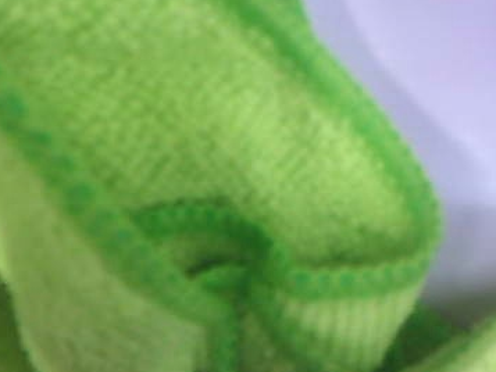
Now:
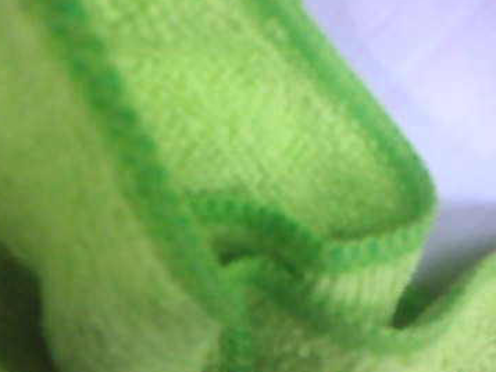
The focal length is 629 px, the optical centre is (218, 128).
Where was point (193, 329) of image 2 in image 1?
moved
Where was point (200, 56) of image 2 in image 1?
moved
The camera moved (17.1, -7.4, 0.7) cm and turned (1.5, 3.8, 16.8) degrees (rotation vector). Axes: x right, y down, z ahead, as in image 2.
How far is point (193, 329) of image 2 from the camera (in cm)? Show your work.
Match in image 1: it moved, so can't triangulate
Estimated depth ≈ 8.2 cm
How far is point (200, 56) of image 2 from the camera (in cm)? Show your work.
Match in image 1: it moved, so can't triangulate
Estimated depth ≈ 9.2 cm
